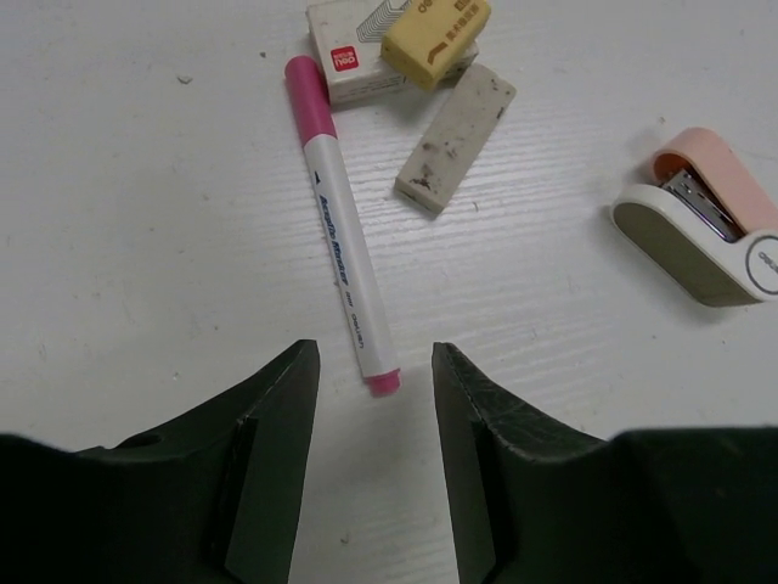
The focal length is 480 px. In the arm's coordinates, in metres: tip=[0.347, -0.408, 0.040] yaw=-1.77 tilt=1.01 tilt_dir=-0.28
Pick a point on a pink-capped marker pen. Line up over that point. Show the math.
Pink-capped marker pen: at (338, 232)
Where the gripper would land: (370, 351)
Gap right in the picture ≈ -0.011 m
Gap up in the picture ≈ 0.041 m
Picture right, in the arm's axes = (cos(yaw), sin(yaw)) = (cos(-1.77), sin(-1.77)) = (-0.198, -0.980)
Picture up, in the arm's axes = (-sin(yaw), cos(yaw)) = (0.980, -0.198)
Move = gap right × picture right + gap up × picture up = -0.011 × (-0.198, -0.980) + 0.041 × (0.980, -0.198) = (0.042, 0.003) m
Target = tip + move = (0.347, -0.408) + (0.042, 0.003) = (0.389, -0.405) m
Length of the move = √(0.042² + 0.003²) = 0.042 m
Lined up already (within 0.02 m)? 0.042 ≥ 0.02, so no
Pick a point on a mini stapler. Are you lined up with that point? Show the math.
Mini stapler: at (699, 237)
Where the gripper would land: (370, 351)
Gap right in the picture ≈ 0.112 m
Gap up in the picture ≈ 0.038 m
Picture right, in the arm's axes = (cos(yaw), sin(yaw)) = (cos(-1.77), sin(-1.77)) = (-0.198, -0.980)
Picture up, in the arm's axes = (-sin(yaw), cos(yaw)) = (0.980, -0.198)
Move = gap right × picture right + gap up × picture up = 0.112 × (-0.198, -0.980) + 0.038 × (0.980, -0.198) = (0.015, -0.117) m
Target = tip + move = (0.347, -0.408) + (0.015, -0.117) = (0.362, -0.525) m
Length of the move = √(0.015² + (-0.117)²) = 0.118 m
Lined up (within 0.02 m)? 0.118 ≥ 0.02, so no
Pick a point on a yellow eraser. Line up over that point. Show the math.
Yellow eraser: at (437, 34)
Where the gripper would land: (370, 351)
Gap right in the picture ≈ 0.020 m
Gap up in the picture ≈ 0.101 m
Picture right, in the arm's axes = (cos(yaw), sin(yaw)) = (cos(-1.77), sin(-1.77)) = (-0.198, -0.980)
Picture up, in the arm's axes = (-sin(yaw), cos(yaw)) = (0.980, -0.198)
Move = gap right × picture right + gap up × picture up = 0.020 × (-0.198, -0.980) + 0.101 × (0.980, -0.198) = (0.095, -0.040) m
Target = tip + move = (0.347, -0.408) + (0.095, -0.040) = (0.442, -0.448) m
Length of the move = √(0.095² + (-0.040)²) = 0.103 m
Lined up already (within 0.02 m)? 0.103 ≥ 0.02, so no
